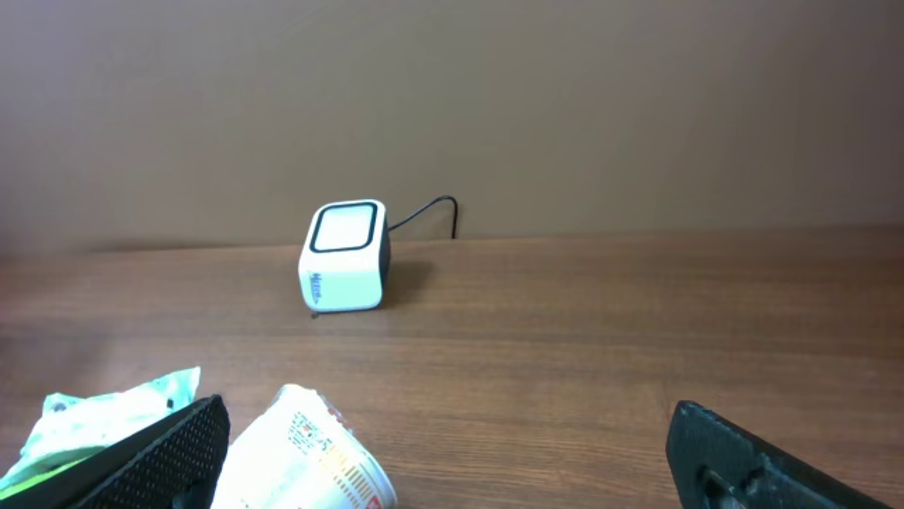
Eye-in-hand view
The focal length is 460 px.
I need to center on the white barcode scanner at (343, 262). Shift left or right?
left
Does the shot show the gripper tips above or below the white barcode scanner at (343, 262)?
below
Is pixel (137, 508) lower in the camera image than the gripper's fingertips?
yes
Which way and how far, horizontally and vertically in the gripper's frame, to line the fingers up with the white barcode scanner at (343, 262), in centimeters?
left 11.2 and down 13.9
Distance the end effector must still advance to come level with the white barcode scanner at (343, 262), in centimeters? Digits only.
36.4
